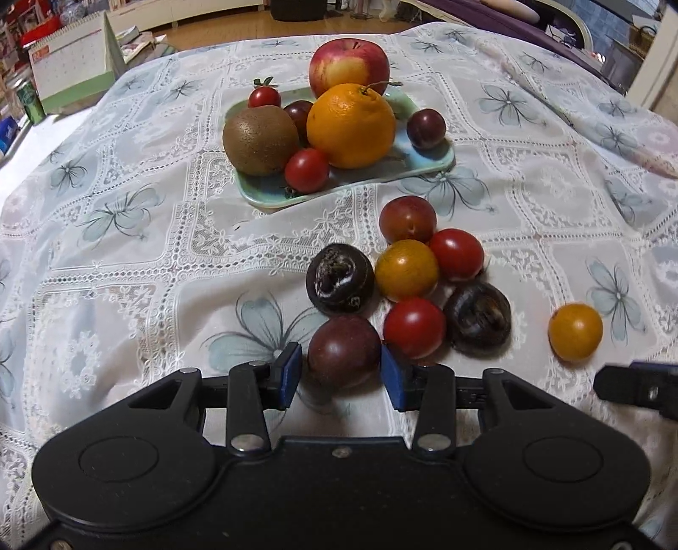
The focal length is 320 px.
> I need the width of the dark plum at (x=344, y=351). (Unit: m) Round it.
0.04 m
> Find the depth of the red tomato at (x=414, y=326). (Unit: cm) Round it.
16 cm
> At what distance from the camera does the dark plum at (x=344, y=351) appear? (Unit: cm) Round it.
15 cm
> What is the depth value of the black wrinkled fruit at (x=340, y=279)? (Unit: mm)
178 mm
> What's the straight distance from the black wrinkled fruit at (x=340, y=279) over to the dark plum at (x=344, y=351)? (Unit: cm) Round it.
4 cm
